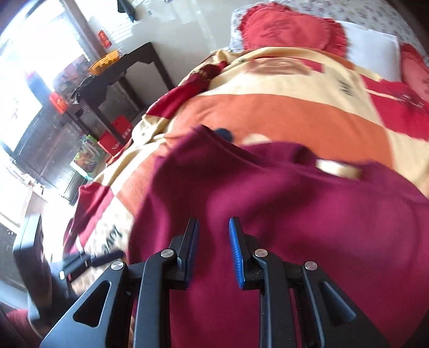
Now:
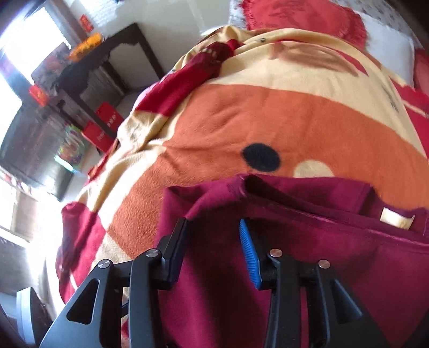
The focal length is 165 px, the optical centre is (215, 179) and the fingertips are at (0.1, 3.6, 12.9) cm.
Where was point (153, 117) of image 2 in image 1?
[158, 120]
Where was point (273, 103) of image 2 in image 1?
[234, 103]
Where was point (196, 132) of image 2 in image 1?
[184, 126]
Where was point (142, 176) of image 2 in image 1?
[147, 157]
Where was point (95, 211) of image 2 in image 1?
[109, 185]
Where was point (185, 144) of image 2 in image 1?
[176, 134]
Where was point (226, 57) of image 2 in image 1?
[215, 76]
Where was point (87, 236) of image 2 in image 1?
[98, 205]
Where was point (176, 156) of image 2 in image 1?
[170, 143]
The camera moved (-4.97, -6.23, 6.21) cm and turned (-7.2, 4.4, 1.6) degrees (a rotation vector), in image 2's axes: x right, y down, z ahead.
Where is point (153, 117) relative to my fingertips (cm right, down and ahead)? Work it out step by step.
In image 1: (158, 120)
Lens distortion: too large to triangulate
Estimated depth: about 20.4 cm
Right of the camera: about -8.4 cm
Down from the camera: about -8.5 cm
From the fingertips = (right, down, depth) - fingertips = (-8.4, -8.5, 20.4) - (0.1, 3.6, 12.9) = (-8.5, -12.1, 7.5) cm
Between the fingers? no
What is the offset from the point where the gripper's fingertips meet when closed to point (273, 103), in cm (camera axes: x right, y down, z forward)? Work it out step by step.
In image 1: (234, 103)
Lens distortion: too large to triangulate
Estimated depth: about 14.7 cm
Right of the camera: about 5.9 cm
Down from the camera: about -7.7 cm
From the fingertips = (right, down, depth) - fingertips = (5.9, -7.7, 14.7) - (0.1, 3.6, 12.9) = (5.8, -11.3, 1.8) cm
Between the fingers? no
